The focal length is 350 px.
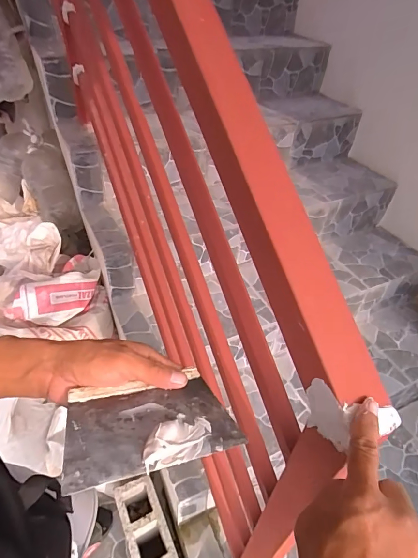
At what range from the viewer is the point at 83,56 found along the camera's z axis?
95.4 centimetres

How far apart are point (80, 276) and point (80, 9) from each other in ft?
2.278

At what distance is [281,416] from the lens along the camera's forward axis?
0.432 meters

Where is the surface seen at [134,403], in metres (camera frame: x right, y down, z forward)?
(-0.065, 0.108, 0.307)

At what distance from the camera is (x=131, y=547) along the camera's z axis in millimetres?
945

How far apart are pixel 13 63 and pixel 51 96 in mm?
126

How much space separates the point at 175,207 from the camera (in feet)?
2.044

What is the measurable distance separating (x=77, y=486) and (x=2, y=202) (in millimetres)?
1438

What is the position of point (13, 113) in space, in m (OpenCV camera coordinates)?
(-0.789, -0.668, 1.419)

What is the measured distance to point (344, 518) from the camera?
0.209 meters

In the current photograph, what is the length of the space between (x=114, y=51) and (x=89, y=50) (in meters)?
0.317

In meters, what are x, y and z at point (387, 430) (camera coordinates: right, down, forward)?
(0.147, 0.125, 0.290)

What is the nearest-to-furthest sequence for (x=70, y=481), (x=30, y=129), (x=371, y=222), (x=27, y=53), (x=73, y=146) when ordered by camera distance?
(x=70, y=481) < (x=73, y=146) < (x=27, y=53) < (x=30, y=129) < (x=371, y=222)

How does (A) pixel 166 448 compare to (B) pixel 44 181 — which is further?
(B) pixel 44 181

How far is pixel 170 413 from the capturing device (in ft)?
0.997

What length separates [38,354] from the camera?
31.3 cm

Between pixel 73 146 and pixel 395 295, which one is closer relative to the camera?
pixel 73 146

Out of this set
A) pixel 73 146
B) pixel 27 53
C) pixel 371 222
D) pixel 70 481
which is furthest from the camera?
pixel 371 222

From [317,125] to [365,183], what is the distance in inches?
12.26

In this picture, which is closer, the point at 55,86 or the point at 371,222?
the point at 55,86

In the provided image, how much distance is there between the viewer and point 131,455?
0.864 ft

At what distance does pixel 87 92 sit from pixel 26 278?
1.902 ft

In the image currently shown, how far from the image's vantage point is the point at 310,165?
150.2cm
